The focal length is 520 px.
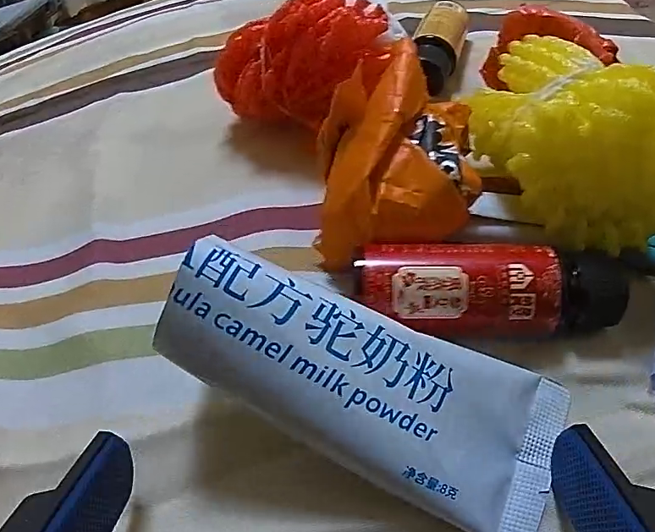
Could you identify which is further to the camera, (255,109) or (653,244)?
(255,109)

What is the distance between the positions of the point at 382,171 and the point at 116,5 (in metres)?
2.897

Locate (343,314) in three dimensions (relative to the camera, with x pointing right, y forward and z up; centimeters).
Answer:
(0.3, 10.1, -0.9)

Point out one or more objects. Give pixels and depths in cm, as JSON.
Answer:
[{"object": "grey milk powder sachet", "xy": [350, 386], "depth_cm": 9.8}, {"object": "red bottle", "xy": [469, 288], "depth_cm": 11.7}]

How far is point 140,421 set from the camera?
125 millimetres

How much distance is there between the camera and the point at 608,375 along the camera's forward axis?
11.7 centimetres

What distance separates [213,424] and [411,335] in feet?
0.182

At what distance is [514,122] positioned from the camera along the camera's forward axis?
0.426 ft

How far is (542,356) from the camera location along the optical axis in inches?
4.87

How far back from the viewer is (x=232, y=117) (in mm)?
219

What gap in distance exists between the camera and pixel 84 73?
0.294 metres

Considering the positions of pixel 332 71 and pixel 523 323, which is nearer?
pixel 523 323

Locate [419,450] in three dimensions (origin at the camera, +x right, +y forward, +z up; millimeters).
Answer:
(18, 98, -37)

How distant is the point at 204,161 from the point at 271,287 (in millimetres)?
115

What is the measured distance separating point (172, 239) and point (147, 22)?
25.5cm

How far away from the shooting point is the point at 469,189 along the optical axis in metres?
0.132

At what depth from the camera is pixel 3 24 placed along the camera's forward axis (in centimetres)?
166.1

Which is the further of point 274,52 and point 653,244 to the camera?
point 274,52
